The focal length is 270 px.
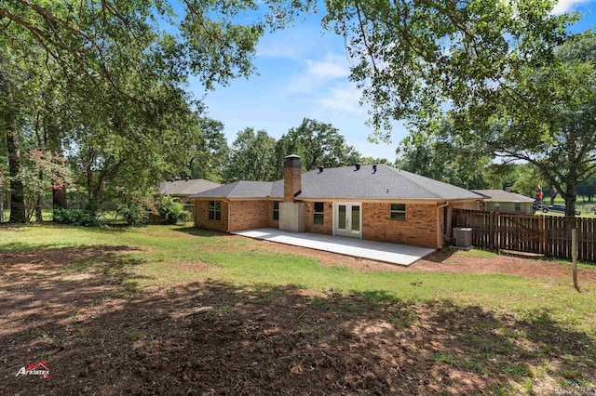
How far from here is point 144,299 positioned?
470 centimetres

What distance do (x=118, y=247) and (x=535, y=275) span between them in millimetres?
14227

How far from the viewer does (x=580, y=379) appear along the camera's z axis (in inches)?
107

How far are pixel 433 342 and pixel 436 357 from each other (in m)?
0.44

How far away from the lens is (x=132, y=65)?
8.04 metres

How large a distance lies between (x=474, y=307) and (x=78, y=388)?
5813mm

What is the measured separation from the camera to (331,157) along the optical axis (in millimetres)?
38531

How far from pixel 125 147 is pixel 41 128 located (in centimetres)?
1108

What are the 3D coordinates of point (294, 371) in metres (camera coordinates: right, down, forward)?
(-0.03, 1.70, 2.61)

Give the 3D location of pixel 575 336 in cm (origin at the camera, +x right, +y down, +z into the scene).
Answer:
(388, 195, 373)

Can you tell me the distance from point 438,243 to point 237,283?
9349 millimetres

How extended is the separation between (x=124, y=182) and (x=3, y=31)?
39.0 feet

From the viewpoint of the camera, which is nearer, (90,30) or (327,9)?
(327,9)

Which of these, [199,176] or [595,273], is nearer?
[595,273]

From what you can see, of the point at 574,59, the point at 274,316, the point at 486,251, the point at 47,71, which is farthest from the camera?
the point at 574,59

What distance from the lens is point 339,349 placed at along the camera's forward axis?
10.0 ft

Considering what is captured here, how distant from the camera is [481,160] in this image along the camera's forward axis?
21.5 metres

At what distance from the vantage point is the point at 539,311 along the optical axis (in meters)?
4.68

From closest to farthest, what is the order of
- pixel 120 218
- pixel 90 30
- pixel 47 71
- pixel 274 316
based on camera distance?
pixel 274 316 < pixel 90 30 < pixel 47 71 < pixel 120 218

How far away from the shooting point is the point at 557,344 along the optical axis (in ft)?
11.4

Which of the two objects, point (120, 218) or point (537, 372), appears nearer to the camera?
point (537, 372)

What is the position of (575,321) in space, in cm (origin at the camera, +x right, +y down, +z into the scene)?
(449, 199, 430)

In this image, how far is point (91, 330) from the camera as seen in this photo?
340 centimetres
